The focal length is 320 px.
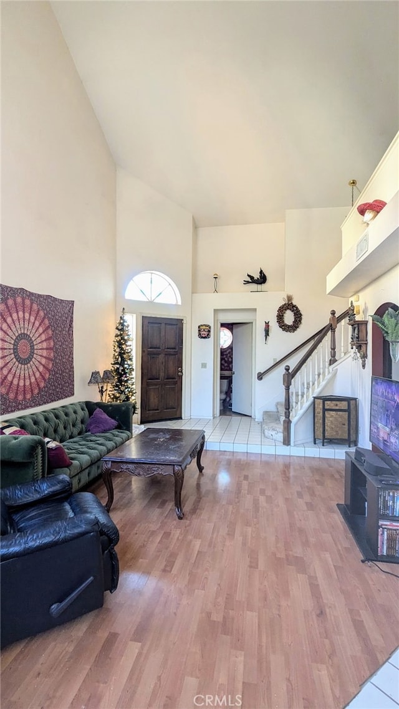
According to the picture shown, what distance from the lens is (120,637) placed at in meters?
1.69

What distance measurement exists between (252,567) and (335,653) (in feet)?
2.33

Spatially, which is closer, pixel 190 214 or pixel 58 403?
pixel 58 403

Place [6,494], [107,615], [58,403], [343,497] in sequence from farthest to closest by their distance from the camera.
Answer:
[58,403] → [343,497] → [6,494] → [107,615]

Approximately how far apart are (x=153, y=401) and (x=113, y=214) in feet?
12.0

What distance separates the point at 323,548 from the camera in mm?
2461

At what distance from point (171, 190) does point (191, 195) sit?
1.33 ft

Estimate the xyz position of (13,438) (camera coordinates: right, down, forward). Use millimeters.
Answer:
(-1532, 690, 2627)

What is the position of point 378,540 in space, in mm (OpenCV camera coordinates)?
(1325, 1376, 2359)

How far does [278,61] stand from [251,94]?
1.73 ft

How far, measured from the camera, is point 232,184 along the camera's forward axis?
19.9 feet

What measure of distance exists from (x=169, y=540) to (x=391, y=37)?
219 inches

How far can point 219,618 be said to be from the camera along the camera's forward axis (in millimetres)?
1816

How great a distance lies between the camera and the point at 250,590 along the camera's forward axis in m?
2.02

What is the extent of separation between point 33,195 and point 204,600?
4.32m

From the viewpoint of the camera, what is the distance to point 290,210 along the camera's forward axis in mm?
6508

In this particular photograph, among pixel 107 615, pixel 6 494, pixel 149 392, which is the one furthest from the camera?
pixel 149 392

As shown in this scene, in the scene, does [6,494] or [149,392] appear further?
[149,392]

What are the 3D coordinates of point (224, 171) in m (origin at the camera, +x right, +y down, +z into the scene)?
(0.46, -3.35, 5.84)

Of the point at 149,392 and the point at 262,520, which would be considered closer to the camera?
the point at 262,520

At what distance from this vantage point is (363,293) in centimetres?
454

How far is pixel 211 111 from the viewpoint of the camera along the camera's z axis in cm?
482

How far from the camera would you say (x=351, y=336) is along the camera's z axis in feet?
15.6
